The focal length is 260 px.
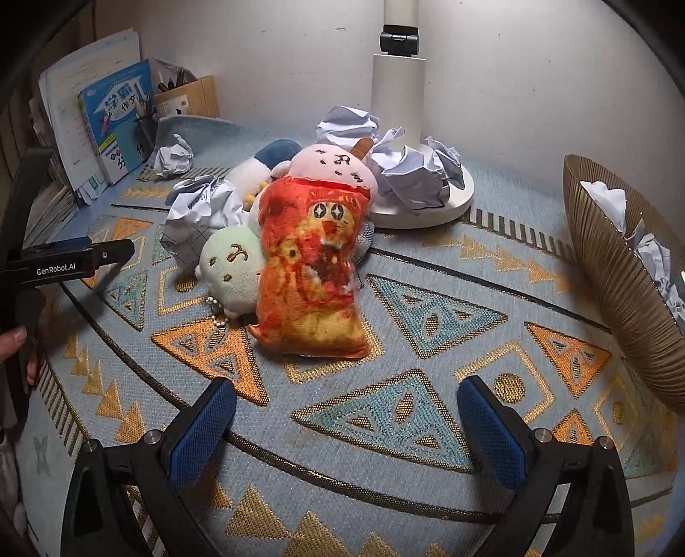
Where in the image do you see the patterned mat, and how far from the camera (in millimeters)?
(428,326), 123 millimeters

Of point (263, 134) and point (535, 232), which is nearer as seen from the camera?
point (535, 232)

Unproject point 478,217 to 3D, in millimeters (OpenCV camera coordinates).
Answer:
(104, -61, 179)

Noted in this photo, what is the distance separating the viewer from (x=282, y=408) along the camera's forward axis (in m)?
0.100

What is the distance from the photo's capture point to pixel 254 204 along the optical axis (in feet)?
0.385

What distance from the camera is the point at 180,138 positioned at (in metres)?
0.265

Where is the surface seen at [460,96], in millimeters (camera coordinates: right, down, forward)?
(121, -209, 198)

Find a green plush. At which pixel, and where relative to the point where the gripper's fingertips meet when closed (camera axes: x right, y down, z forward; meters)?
[229,270], offset (-0.053, -0.048, -0.018)

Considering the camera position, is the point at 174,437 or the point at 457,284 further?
the point at 457,284

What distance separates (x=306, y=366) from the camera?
0.112 meters

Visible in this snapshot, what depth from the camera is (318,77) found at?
242 mm

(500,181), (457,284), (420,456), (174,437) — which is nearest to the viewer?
(174,437)

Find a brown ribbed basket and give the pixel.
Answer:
[617,262]

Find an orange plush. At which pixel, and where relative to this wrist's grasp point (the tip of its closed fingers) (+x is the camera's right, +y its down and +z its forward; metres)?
(311,274), offset (-0.014, -0.045, -0.025)

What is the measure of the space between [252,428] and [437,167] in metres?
0.152

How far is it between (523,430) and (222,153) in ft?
1.241

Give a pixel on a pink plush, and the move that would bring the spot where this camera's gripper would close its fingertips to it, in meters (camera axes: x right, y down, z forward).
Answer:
[332, 165], offset (-0.007, -0.099, -0.013)

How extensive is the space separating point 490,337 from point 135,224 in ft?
1.038

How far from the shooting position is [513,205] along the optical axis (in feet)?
0.639

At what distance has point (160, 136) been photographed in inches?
10.10

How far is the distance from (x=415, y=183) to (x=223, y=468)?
0.165 metres

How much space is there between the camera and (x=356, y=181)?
0.388ft
